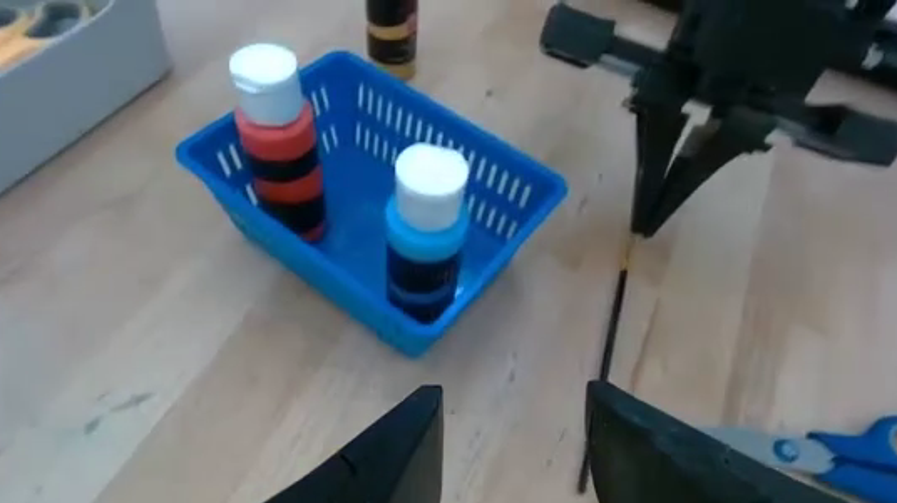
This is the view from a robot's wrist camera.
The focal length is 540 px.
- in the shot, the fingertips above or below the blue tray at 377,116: Below
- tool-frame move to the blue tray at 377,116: 58 mm left, 52 mm up, 228 mm forward
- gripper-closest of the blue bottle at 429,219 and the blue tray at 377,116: The blue bottle
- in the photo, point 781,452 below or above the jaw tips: Below
